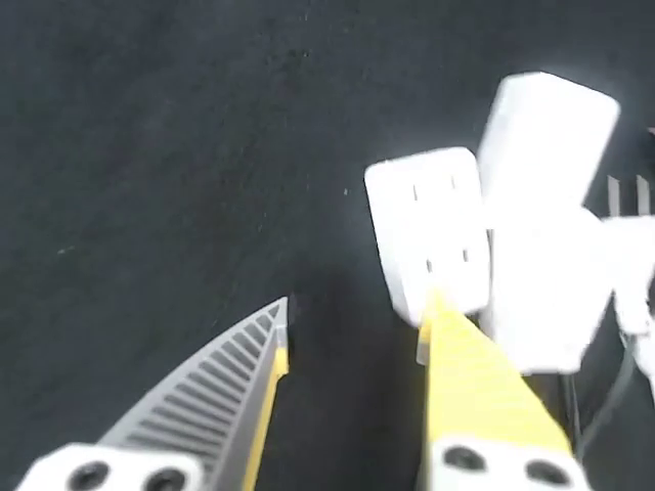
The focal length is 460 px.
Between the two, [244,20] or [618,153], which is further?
[618,153]

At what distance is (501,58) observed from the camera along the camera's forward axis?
0.494 ft

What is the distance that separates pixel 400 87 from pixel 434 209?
0.136 feet

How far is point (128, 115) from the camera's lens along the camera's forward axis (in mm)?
130

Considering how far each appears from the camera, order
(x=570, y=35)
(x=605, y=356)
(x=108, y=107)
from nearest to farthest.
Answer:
(x=108, y=107) < (x=570, y=35) < (x=605, y=356)

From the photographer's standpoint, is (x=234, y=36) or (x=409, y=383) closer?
(x=234, y=36)

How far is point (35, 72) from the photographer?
12.4cm

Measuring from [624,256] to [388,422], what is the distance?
100 mm

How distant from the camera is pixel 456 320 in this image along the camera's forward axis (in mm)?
122

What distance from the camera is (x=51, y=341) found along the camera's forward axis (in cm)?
13.5

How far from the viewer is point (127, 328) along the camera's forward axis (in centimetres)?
13.9

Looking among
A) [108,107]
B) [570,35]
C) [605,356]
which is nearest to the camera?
[108,107]

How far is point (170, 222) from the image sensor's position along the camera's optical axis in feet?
0.449

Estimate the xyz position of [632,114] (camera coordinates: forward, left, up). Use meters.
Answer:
(0.164, -0.111, 0.044)

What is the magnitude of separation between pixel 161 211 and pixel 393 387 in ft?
0.315

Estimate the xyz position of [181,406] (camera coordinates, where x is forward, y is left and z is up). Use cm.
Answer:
(8.9, 2.6, -3.2)

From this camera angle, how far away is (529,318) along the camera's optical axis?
142 millimetres

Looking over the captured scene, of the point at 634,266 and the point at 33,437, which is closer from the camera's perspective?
the point at 33,437

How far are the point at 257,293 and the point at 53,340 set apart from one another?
6.0 centimetres

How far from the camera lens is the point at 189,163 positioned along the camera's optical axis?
5.33 inches

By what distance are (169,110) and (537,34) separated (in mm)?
119

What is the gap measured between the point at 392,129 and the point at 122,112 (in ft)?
0.261

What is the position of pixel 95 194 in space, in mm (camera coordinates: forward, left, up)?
(132, 62, 13)
